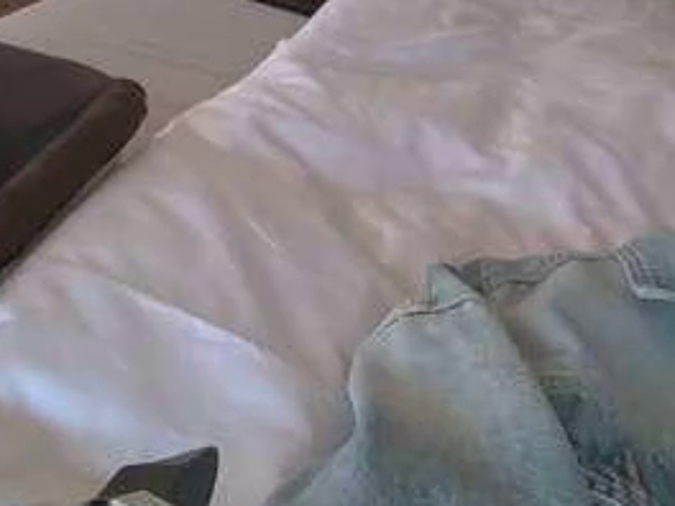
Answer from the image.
how far away is the surface at column 548, row 19 from the jacket at column 650, row 402
Options: 829 cm | 93 cm | 400 cm | 193 cm
Answer: 93 cm
How much more distant from the viewpoint is the surface at column 182, row 228 than the surface at column 597, row 486?
Options: 4 cm | 16 cm | 2 cm | 8 cm
Answer: 16 cm
Tell me the distance between the camera and the surface at column 504, row 136.
Options: 57 cm | 83 cm | 181 cm | 123 cm
Answer: 83 cm
Distance between the surface at column 141, row 445 and the surface at column 597, row 486 please
Options: 18 cm | 11 cm
Answer: 18 cm
How far into the scene is the jacket at column 650, row 402, counting from the camera?
Options: 165 cm | 108 cm | 71 cm | 47 cm
Answer: 47 cm
